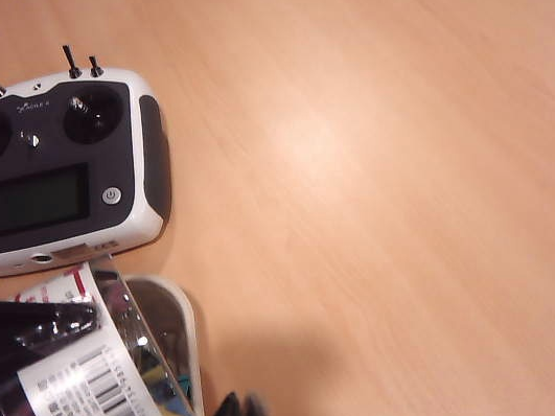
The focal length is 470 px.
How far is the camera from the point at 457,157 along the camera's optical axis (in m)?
0.345

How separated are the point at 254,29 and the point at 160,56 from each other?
0.092 m

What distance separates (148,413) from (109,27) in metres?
0.420

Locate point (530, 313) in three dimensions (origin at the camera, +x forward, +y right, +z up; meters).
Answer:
(0.286, 0.153, -0.064)

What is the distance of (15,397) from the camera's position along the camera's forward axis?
0.180m

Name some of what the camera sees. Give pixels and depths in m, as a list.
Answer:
- jar (78, 398): 0.182 m
- remote controller (51, 174): 0.343 m

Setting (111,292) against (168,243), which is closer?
(111,292)

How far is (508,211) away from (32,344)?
0.288 metres

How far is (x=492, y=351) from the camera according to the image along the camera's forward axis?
280 mm

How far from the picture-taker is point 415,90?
380mm

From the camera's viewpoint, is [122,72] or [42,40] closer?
[122,72]

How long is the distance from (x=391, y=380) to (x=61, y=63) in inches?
16.66

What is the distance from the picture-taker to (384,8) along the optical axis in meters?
0.429

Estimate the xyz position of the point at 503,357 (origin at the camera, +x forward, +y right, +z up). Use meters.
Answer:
(0.278, 0.133, -0.088)

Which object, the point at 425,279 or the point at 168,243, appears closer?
the point at 425,279

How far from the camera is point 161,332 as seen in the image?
31.2 centimetres

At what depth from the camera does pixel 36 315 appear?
183 mm

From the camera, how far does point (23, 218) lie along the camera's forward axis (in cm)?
33.7
